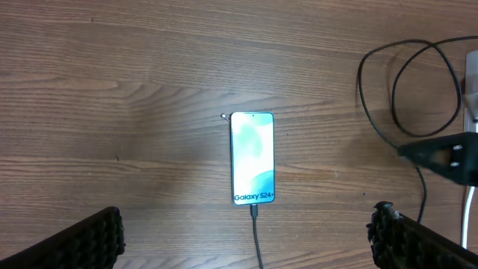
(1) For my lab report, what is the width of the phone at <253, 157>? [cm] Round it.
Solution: 7 centimeters
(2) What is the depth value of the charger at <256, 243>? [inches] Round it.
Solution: 17 inches
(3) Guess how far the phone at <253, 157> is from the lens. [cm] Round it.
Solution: 42 centimeters
